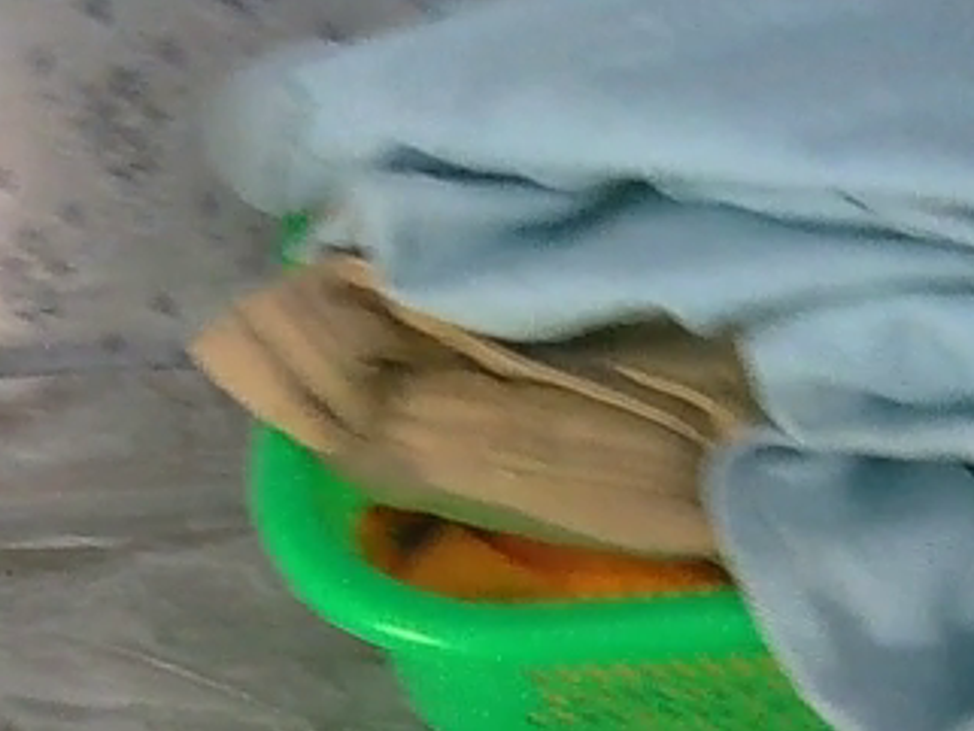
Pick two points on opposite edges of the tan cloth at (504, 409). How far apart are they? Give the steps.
Actual size ≈ 13.5 cm
Edge pixels: (196, 342), (705, 454)
Size in the image = √((705 - 196)² + (454 - 342)²) = 521 px
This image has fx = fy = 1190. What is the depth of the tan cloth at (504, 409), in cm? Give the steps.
Distance = focal length × actual size / size in the image = 1190 × 13.5 / 521 = 30.8 cm
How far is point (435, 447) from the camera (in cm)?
30.6
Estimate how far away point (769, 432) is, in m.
0.269
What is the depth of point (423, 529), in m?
0.328
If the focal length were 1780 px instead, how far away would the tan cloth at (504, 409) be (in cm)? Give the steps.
Distance = focal length × actual size / size in the image = 1780 × 13.5 / 521 = 46.1 cm
